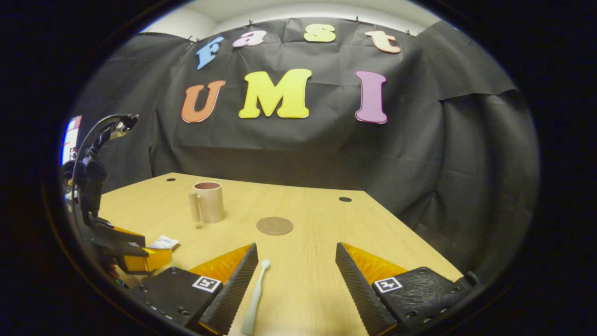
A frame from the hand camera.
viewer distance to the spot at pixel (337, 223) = 413 millimetres
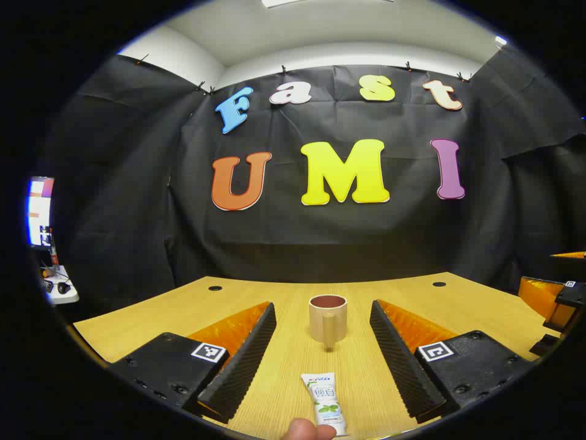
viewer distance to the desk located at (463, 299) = 345 millimetres
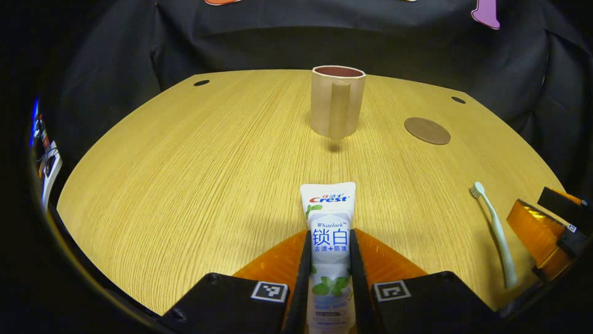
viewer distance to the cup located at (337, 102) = 223 millimetres
